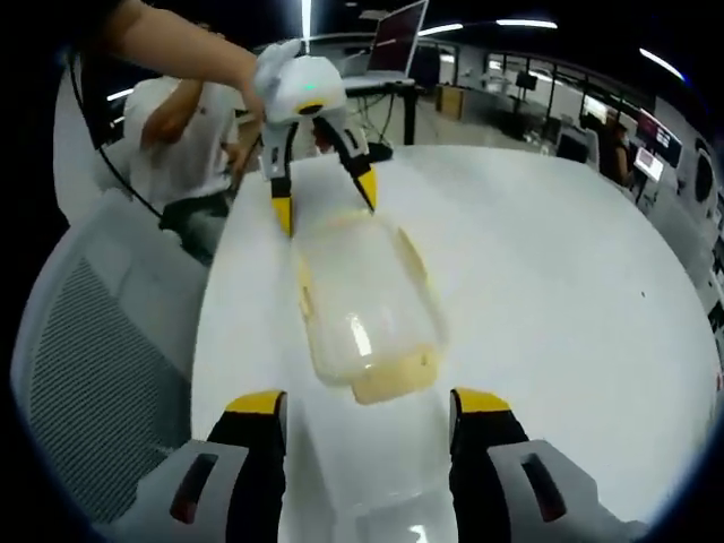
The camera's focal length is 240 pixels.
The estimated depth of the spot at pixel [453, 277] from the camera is 9 in.
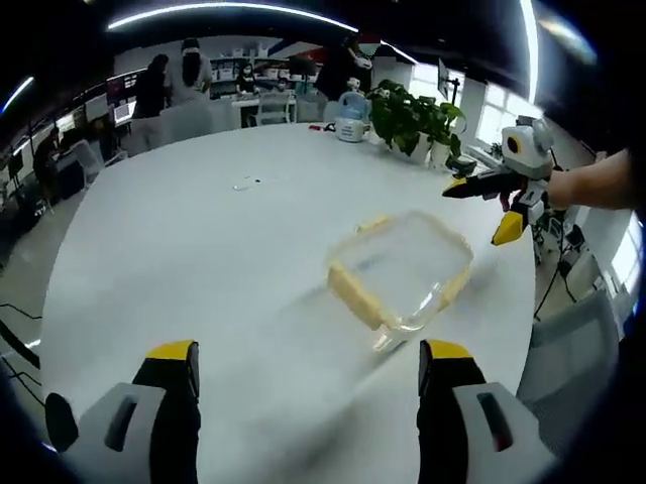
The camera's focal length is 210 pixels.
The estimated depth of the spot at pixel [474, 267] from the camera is 12 in.
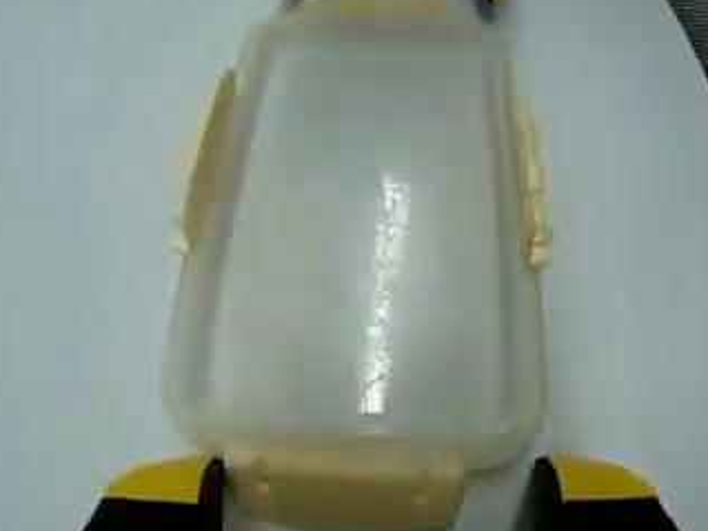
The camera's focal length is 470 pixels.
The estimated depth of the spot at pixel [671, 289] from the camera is 5 in.
